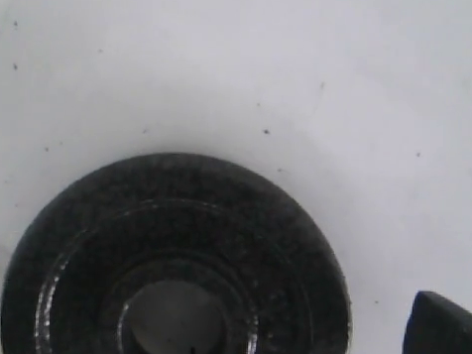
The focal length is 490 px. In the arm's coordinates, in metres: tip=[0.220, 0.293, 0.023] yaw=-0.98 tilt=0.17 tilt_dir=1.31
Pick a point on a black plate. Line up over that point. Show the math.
Black plate: at (177, 313)
Where the gripper would land: (208, 305)
Gap right in the image ≈ -0.010 m
Gap up in the image ≈ -0.009 m
Image right, in the arm's axes = (cos(yaw), sin(yaw)) = (cos(-0.98), sin(-0.98)) = (0.557, -0.830)
Image up, in the arm's axes = (-sin(yaw), cos(yaw)) = (0.830, 0.557)
Move = gap right · image right + gap up · image up = -0.010 · (0.557, -0.830) + (-0.009) · (0.830, 0.557) = (-0.013, 0.003) m
Target = tip + move = (0.220, 0.293) + (-0.013, 0.003) = (0.207, 0.296) m
Length of the move = √((-0.013)² + 0.003²) = 0.013 m
Lined up before the move (within 0.02 m)? 0.013 < 0.02, so yes
